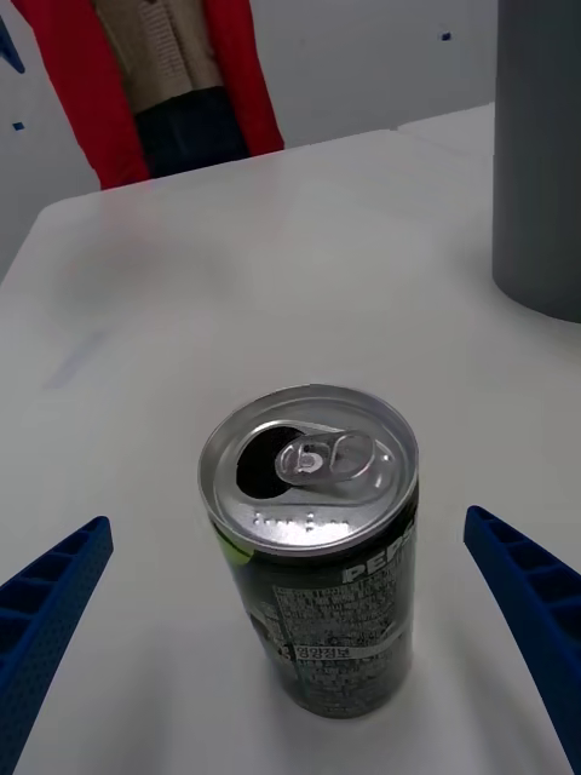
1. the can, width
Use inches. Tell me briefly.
Approximately 1.8 inches.
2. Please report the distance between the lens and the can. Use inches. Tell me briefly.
Estimated at 3.9 inches.
